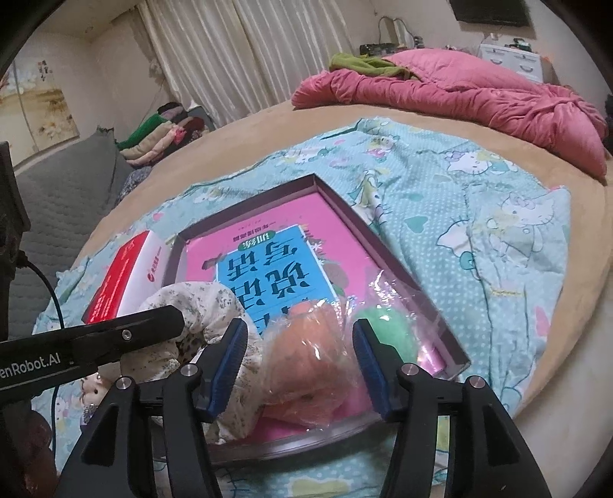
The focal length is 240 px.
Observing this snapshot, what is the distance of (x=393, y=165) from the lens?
33.3 cm

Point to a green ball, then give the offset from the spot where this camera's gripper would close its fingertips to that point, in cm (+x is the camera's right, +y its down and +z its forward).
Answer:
[387, 333], offset (4.8, 0.5, -0.4)

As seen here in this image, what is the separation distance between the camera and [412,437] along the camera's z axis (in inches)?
1.79

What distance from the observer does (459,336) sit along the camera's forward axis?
143 mm

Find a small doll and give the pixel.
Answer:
[92,383]

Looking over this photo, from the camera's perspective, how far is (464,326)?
0.145 m

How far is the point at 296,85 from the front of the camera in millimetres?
2285

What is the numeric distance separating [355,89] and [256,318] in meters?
0.901

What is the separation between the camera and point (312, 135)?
590 mm

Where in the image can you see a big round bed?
(582, 268)

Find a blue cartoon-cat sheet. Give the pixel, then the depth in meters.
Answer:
(479,215), 0.203 meters

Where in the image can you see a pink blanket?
[479,92]

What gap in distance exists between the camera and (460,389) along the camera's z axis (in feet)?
0.208

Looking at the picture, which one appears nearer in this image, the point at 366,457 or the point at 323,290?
the point at 366,457

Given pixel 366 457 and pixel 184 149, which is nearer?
pixel 366 457

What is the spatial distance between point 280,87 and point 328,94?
2.021 m

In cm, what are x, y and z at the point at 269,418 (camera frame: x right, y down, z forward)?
(-2.3, 11.1, 14.0)

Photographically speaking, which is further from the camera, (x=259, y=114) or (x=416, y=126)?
(x=259, y=114)

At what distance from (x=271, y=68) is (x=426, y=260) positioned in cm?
295.8

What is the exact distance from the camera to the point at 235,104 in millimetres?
2220

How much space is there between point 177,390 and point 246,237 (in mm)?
263

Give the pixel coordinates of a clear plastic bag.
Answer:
(307, 356)

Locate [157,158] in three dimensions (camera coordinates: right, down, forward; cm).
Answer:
(-117.5, -84.6, 152.6)
